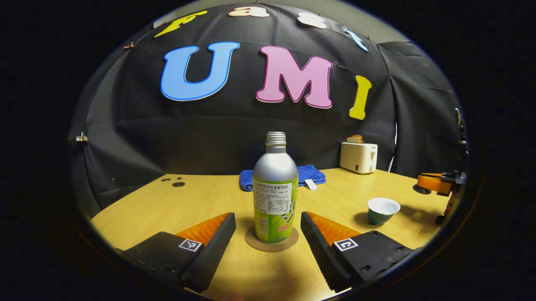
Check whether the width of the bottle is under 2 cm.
Nope.

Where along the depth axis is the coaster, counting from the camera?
Around 16.4 cm.

